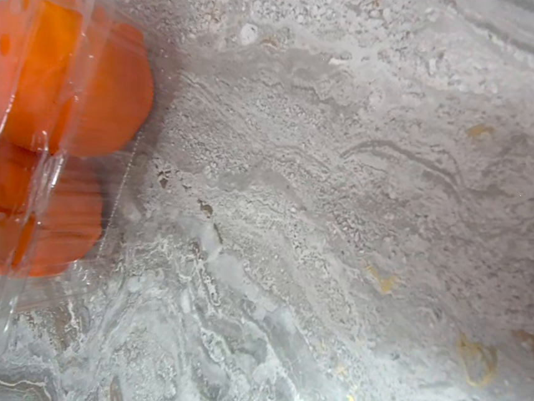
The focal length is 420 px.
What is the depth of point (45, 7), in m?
0.17
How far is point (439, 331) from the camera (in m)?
0.15
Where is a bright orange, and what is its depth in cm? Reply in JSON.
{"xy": [29, 30], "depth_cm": 16.9}
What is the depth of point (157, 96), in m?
0.23
